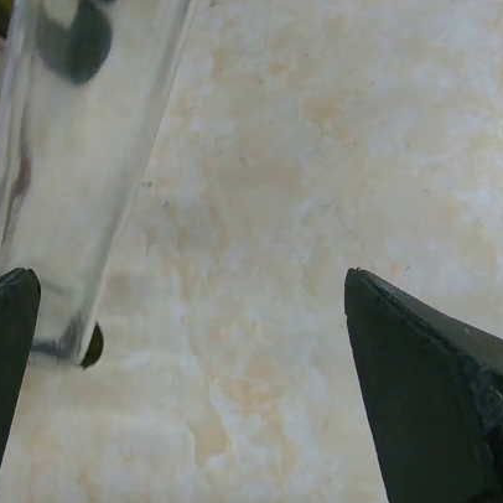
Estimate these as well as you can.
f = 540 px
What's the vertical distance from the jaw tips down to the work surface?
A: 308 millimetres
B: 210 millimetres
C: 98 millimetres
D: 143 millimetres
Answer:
B
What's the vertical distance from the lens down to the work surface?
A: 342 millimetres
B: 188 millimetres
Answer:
A
